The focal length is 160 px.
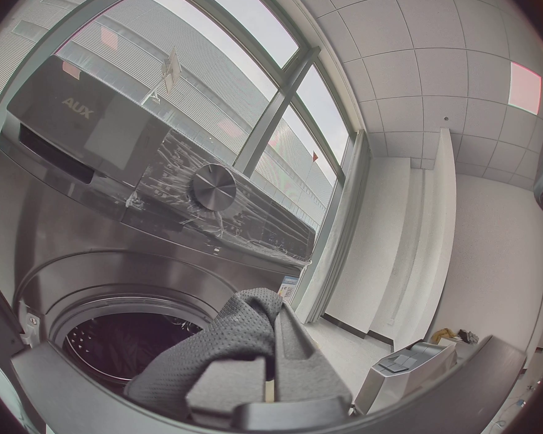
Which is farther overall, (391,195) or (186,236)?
(391,195)

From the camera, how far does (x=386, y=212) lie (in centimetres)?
216.8

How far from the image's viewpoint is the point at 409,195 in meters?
2.12

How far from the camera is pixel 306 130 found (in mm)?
1518

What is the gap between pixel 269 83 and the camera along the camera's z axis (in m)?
1.12

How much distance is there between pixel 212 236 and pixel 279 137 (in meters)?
1.28

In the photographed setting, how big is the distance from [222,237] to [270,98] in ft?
4.63

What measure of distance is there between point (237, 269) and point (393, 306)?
269.0 centimetres

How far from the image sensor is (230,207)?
8.54 inches

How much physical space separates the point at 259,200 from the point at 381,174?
115.09 inches

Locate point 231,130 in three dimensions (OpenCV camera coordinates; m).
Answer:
(-0.271, -0.597, 1.004)

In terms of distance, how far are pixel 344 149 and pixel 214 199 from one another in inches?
100.56

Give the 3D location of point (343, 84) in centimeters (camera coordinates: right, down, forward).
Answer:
(93.4, -167.5, 156.6)

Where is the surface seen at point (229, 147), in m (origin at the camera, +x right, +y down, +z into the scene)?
(-0.287, -0.476, 1.018)

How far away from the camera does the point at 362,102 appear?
1.71 meters

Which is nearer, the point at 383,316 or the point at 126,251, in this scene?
the point at 126,251

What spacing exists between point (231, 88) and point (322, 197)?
1547 millimetres

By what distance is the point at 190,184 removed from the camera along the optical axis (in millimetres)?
173

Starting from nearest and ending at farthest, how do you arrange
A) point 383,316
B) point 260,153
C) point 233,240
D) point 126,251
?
point 126,251
point 233,240
point 260,153
point 383,316

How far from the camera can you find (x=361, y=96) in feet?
5.38

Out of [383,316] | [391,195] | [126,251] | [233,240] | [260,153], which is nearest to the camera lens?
[126,251]

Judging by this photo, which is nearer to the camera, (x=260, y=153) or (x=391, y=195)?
(x=260, y=153)

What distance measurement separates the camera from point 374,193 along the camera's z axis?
235.4 cm
